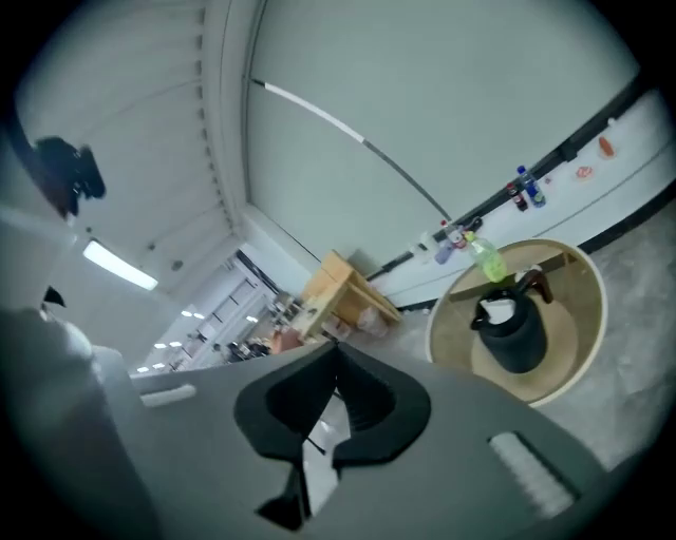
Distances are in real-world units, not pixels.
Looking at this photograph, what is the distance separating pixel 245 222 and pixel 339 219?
6.149 ft

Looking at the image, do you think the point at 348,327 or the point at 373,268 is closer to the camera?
the point at 373,268

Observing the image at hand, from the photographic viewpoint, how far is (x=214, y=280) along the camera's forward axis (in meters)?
6.070

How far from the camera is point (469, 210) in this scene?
0.782 metres

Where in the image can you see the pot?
[496, 311]

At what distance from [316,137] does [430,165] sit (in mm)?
831

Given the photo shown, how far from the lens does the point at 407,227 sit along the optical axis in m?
1.142

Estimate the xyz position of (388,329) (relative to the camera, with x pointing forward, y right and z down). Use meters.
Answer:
(1.569, 0.521, 0.696)

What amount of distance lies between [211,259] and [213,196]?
1.328 meters

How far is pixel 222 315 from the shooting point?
599.2cm

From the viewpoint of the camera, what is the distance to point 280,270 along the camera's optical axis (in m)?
3.033

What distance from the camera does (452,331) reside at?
1.819ft

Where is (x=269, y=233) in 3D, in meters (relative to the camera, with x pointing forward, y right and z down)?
(2.281, -1.036, -0.452)

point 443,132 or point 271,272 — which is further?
point 271,272

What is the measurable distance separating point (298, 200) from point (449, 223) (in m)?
1.446

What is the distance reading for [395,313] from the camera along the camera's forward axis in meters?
1.528

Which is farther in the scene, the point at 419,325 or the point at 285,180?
the point at 285,180

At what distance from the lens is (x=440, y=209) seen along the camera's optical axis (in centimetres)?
89.3
